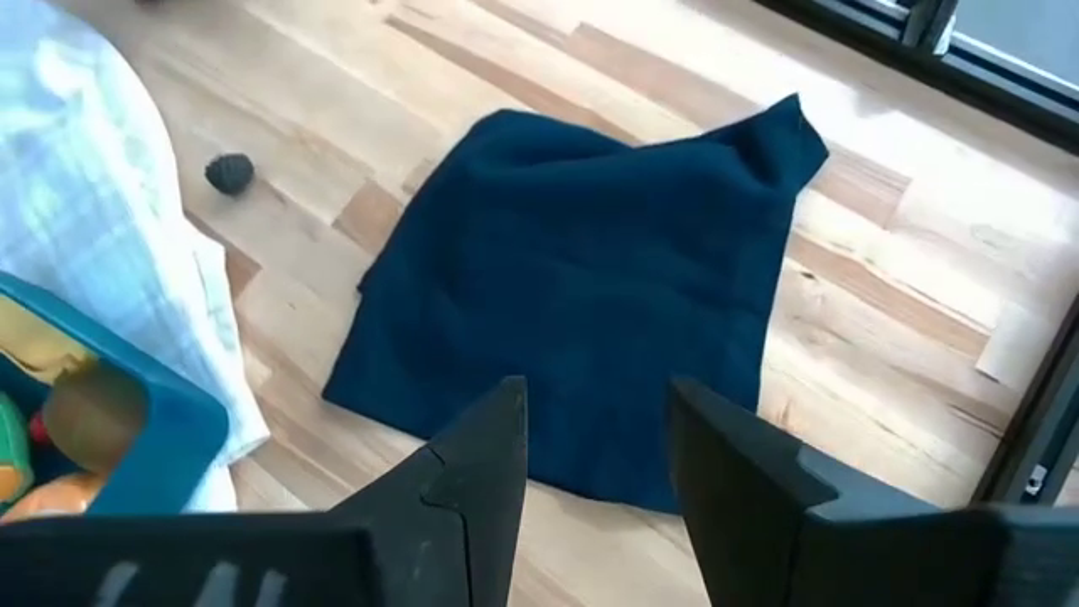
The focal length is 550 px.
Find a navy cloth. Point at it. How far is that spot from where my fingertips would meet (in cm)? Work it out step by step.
Where the fingertips would meet: pixel (604, 398), depth ≈ 10.9 cm
Navy cloth: pixel (575, 270), depth ≈ 30.5 cm
Ahead = object depth - fingertip depth = 30.5 - 10.9 = 19.6 cm
Right of the fingertips ≈ 0.3 cm
Down from the fingertips ≈ -3.8 cm
Distance = √(ahead² + right² + down²) = √(19.6² + 0.3² + (-3.8)²) = 20.0 cm
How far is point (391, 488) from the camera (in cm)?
6.3
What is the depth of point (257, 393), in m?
0.32
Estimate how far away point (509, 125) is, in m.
0.32
